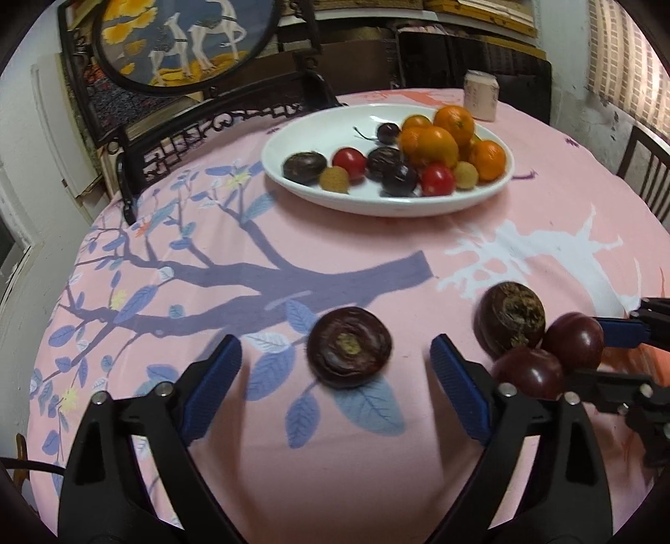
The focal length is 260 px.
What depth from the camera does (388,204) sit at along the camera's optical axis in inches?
6.00

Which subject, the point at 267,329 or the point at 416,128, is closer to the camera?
the point at 267,329

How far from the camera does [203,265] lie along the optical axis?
0.616ft

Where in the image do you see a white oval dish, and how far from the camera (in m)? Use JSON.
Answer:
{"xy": [377, 201], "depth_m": 0.152}

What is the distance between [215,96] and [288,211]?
10.88 inches

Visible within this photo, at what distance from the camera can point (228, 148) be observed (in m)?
0.360

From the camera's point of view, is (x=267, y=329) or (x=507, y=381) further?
(x=267, y=329)

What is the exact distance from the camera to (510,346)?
4.03 inches

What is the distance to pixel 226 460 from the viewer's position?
0.306 ft

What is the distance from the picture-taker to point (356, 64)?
33.71 inches

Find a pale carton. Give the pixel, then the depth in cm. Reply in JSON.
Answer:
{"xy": [481, 96], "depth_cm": 31.9}

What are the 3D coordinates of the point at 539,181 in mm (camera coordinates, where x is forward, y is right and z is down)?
(211, 231, -94)

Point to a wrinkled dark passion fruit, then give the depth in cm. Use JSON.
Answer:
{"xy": [348, 347], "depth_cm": 11.4}

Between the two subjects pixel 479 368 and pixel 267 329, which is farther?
pixel 267 329

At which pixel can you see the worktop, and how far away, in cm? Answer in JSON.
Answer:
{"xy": [377, 460], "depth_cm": 9.1}

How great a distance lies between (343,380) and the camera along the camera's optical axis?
10.8 cm

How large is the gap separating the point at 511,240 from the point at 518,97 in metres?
1.876

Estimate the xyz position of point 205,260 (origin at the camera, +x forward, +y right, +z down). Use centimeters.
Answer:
(19.1, -10.5, -0.3)

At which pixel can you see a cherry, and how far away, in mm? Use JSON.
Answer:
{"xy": [387, 132], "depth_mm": 260}

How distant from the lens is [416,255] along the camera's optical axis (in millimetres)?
167

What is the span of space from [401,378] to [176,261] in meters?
0.201

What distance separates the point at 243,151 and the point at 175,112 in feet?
2.918
